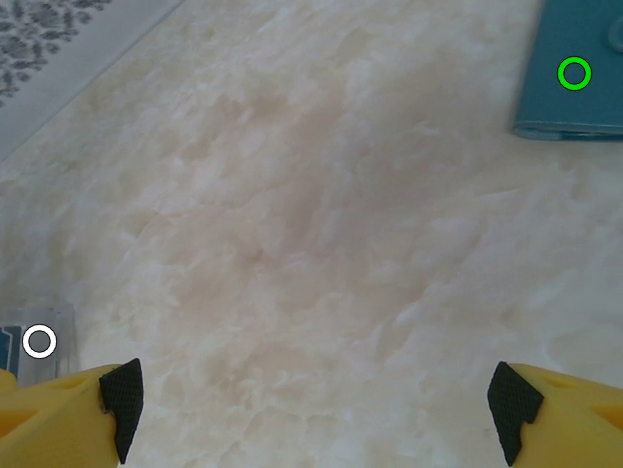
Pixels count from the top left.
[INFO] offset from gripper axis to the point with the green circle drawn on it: right: 13.9 centimeters, then up: 6.4 centimeters
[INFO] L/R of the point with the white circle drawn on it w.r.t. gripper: left
